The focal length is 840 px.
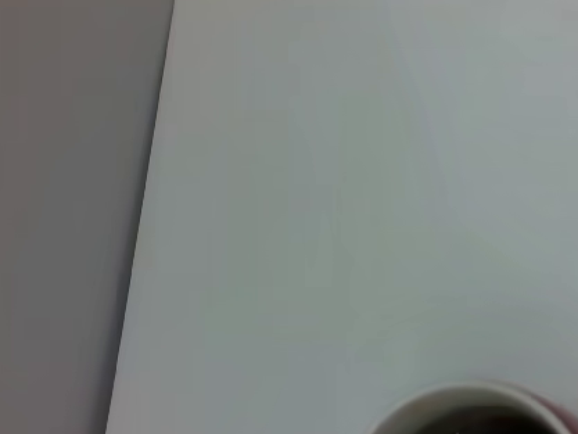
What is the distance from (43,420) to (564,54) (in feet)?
0.969

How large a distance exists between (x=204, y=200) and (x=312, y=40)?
0.108 m

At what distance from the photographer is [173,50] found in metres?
0.538

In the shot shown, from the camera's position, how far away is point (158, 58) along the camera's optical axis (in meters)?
0.545

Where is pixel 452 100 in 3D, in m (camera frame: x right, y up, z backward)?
(0.078, 0.056, -0.409)

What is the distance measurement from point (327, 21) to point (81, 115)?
14.6 cm

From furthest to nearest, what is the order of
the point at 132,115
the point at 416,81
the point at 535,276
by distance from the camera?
1. the point at 132,115
2. the point at 416,81
3. the point at 535,276

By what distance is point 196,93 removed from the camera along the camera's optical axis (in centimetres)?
50.9

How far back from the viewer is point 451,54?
1.383 feet

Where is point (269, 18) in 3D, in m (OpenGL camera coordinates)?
(-0.011, 0.117, -0.504)

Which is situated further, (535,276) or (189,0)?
(189,0)

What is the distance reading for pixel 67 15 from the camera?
47.5cm

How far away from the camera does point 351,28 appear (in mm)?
465

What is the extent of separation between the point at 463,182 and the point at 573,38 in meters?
0.081

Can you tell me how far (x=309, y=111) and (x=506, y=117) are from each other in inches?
4.35

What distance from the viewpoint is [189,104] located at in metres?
0.507

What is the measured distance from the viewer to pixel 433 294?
1.215 feet

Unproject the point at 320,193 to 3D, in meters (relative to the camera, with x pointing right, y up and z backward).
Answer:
(0.016, 0.012, -0.427)

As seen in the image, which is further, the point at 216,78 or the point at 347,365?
the point at 216,78

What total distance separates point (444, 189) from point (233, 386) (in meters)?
0.137

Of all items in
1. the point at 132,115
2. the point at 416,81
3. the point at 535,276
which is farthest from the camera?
the point at 132,115

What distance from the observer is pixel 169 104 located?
51.6cm

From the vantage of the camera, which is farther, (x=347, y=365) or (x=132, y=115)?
(x=132, y=115)
